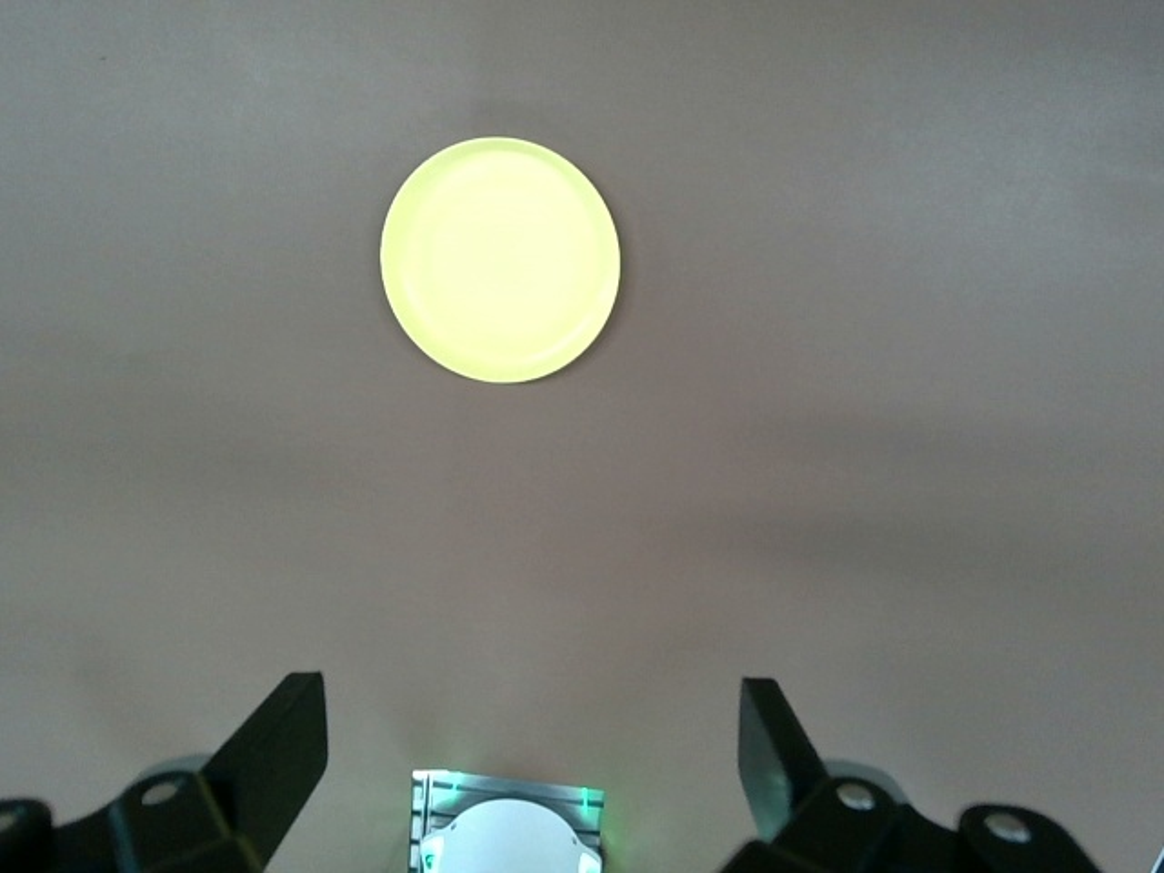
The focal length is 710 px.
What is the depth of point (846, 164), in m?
0.531
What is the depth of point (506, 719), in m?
0.682
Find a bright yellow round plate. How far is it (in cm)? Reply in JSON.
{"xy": [499, 246], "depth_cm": 55.3}
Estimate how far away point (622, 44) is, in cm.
51.2
